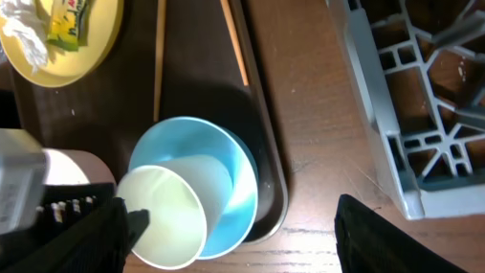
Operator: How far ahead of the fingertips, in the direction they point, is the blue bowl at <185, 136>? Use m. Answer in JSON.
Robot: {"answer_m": 0.170}
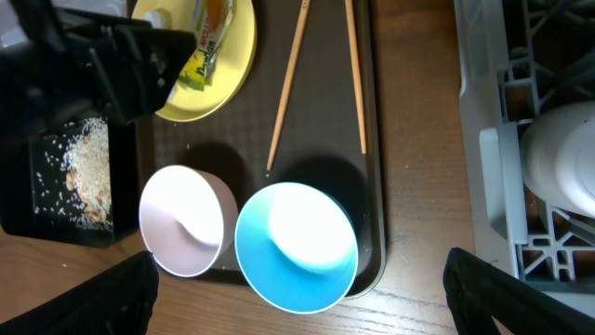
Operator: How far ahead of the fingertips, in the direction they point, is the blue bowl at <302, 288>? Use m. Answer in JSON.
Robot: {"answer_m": 0.147}
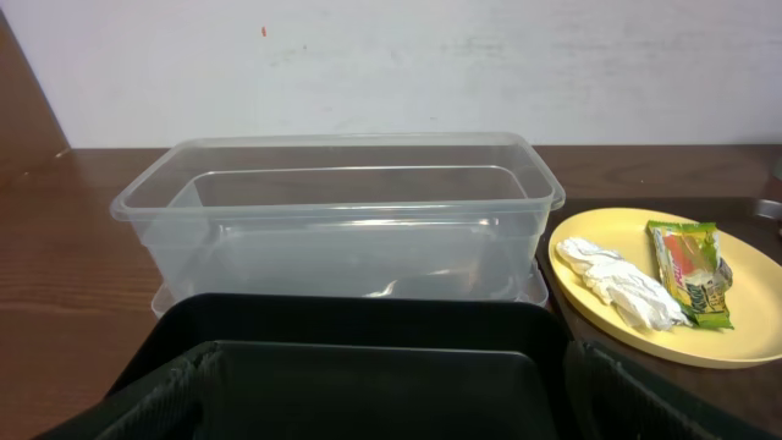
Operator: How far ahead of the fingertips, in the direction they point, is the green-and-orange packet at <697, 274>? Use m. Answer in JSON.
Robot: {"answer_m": 0.212}
